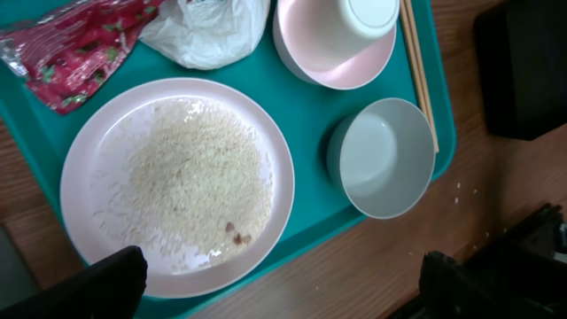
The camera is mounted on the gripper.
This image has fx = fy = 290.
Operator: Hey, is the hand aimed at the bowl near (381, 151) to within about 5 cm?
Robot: No
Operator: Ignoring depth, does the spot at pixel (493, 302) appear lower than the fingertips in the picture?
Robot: Yes
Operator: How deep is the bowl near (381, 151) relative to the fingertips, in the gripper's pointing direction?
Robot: ~23.5 cm
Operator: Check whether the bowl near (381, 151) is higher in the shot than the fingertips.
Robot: Yes
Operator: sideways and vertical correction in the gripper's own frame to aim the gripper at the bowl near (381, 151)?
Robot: 11.3 cm to the right; 6.5 cm down
